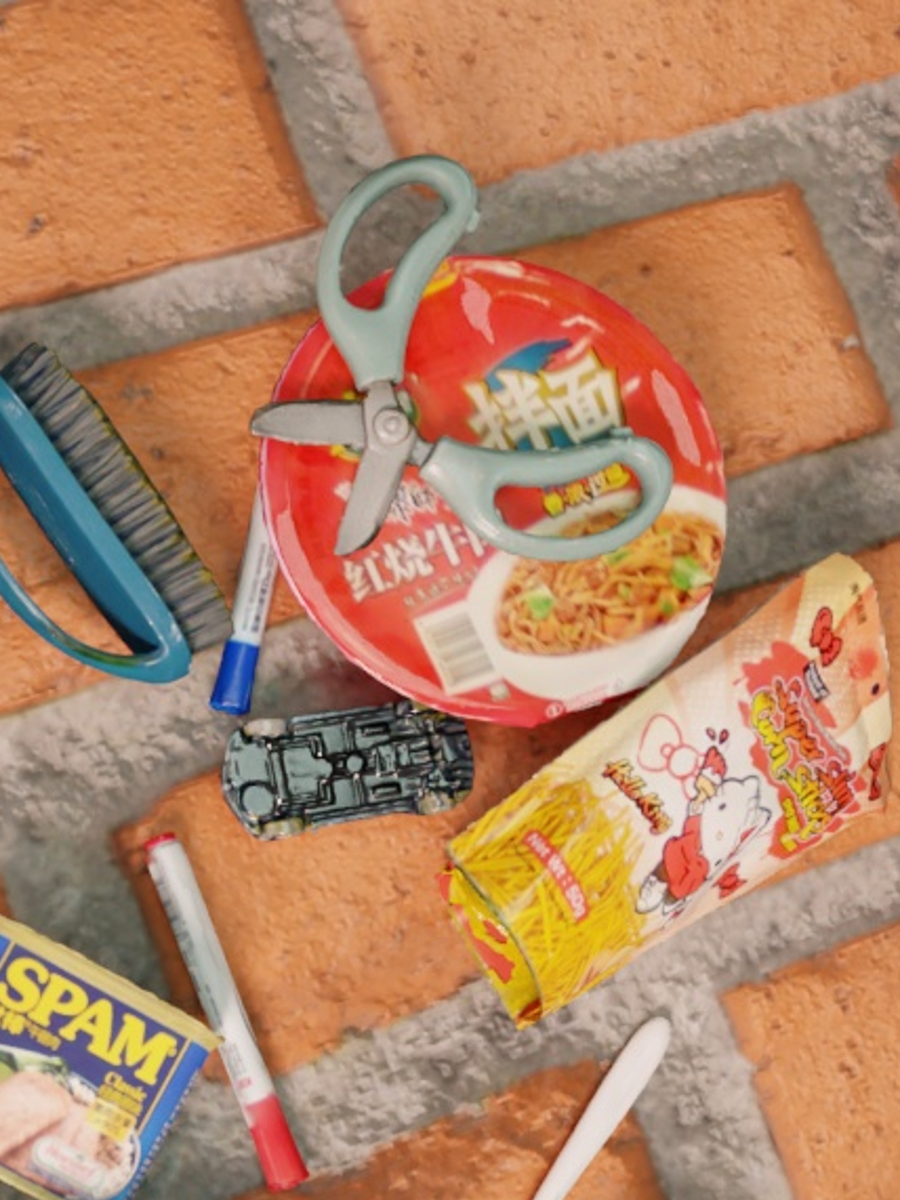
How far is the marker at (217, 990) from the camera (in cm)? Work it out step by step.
Edge pixels: (158, 834), (290, 1189)
Physical size across the line of sight ≈ 14.8 cm
Size in the image = √((290 - 158)² + (1189 - 834)²) = 379 px
Focal length ≈ 1930 px
Distance = focal length · physical size / size in the image = 1930 · 14.8 / 379 = 75.4 cm
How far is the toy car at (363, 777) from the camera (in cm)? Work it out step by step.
Edge pixels: (221, 785), (472, 750)
Physical size across the line of sight ≈ 10.1 cm
Size in the image = √((472 - 221)² + (785 - 750)²) = 253 px
Distance = focal length · physical size / size in the image = 1930 · 10.1 / 253 = 77.0 cm
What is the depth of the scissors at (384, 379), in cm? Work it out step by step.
Edge pixels: (362, 179), (621, 547)
Physical size across the line of sight ≈ 17.6 cm
Size in the image = √((621 - 362)² + (547 - 179)²) = 450 px
Distance = focal length · physical size / size in the image = 1930 · 17.6 / 450 = 75.5 cm
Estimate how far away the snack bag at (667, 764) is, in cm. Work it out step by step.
Edge pixels: (474, 953), (887, 646)
Physical size across the line of sight ≈ 20.8 cm
Size in the image = √((887 - 474)² + (953 - 646)²) = 515 px
Distance = focal length · physical size / size in the image = 1930 · 20.8 / 515 = 77.9 cm
